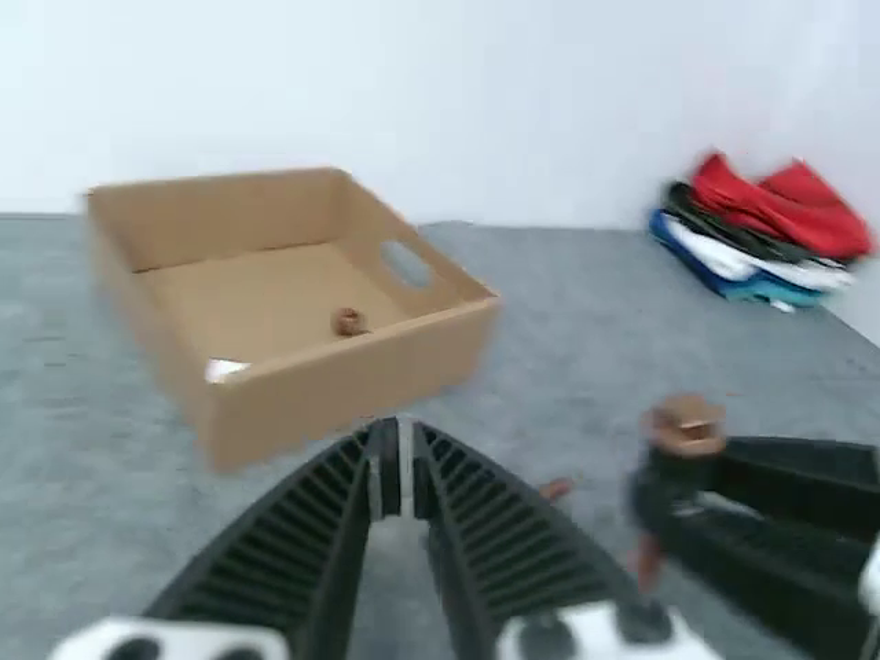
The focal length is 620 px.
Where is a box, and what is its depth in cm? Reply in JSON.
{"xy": [227, 271], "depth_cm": 44.7}
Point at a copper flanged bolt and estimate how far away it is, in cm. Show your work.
Pixel: (682, 425)
Edges: (683, 395), (686, 457)
Size in the image = √((686 - 683)² + (457 - 395)²) = 62 px
Physical size ≈ 1.8 cm
Depth = focal length · physical size / size in the image = 620 · 1.8 / 62 = 18.0 cm
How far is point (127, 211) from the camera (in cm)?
39.2
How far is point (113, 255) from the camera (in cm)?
33.2
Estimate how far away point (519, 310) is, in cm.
51.8
